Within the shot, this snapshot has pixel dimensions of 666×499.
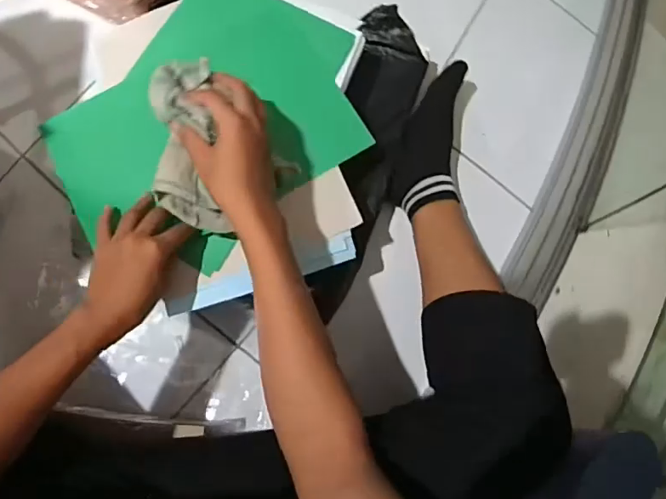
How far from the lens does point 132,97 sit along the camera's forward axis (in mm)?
527

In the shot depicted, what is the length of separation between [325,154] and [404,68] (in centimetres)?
22.1

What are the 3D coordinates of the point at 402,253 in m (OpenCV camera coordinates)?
(0.088, 0.007, 0.661)

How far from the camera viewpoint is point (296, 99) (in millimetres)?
570

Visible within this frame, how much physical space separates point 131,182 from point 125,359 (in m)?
0.238

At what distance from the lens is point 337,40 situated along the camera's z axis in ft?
1.972

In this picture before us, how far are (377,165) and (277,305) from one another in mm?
300

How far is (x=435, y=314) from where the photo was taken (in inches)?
22.93

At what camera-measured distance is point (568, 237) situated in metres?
0.592

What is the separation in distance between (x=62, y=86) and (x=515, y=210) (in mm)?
692

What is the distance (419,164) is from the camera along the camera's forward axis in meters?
0.669

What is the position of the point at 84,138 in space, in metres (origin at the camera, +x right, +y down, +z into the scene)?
(-0.271, -0.118, 0.518)

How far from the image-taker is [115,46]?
69.2 cm

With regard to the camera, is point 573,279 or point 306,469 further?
point 573,279

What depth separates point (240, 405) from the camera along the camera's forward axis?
625 mm

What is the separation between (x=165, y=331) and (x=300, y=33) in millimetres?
401

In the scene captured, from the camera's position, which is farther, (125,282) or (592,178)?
(592,178)

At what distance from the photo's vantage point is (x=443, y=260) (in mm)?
602

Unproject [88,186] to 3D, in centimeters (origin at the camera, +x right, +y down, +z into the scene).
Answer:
(-25.9, -6.3, 51.2)

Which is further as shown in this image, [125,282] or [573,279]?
[573,279]

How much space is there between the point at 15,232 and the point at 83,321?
29.8cm
